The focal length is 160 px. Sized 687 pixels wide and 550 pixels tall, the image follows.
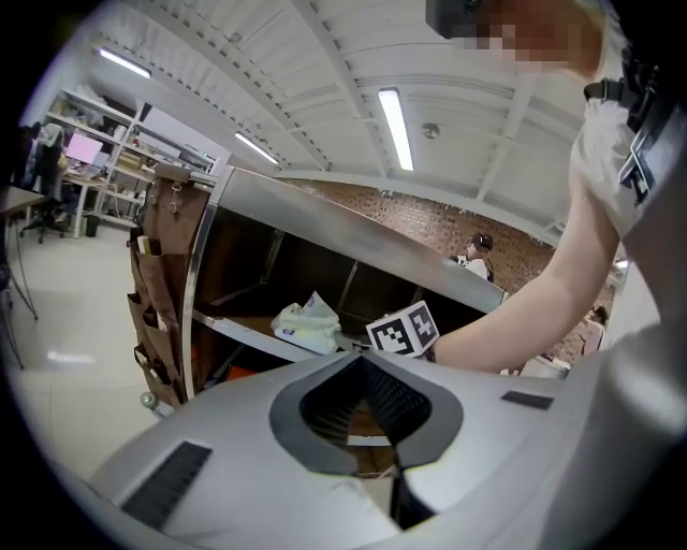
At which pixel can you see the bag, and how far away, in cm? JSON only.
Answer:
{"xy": [304, 326], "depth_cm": 33.9}

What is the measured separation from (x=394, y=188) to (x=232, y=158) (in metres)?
3.56

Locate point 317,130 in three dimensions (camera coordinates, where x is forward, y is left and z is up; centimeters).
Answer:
(210.8, 54.3, 233.1)

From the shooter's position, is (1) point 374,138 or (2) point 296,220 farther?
(1) point 374,138

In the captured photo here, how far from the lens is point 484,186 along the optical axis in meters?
1.64

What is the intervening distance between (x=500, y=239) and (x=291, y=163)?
4.50 m

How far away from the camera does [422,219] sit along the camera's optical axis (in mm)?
2289

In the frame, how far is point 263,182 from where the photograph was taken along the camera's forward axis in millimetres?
233

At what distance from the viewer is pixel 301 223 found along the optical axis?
0.25m

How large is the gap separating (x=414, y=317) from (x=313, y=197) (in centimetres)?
24.0

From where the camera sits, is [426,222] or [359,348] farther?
[426,222]

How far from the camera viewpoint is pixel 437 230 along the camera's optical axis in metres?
2.19

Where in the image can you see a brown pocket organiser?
[161,290]

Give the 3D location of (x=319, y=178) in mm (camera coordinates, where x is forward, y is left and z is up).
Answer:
(3061, 648, 1969)

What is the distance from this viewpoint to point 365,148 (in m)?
2.22

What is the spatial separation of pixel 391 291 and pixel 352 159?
2927 mm

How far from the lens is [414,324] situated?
0.661 feet

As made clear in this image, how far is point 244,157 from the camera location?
2.79 meters

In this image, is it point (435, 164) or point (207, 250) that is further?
point (435, 164)
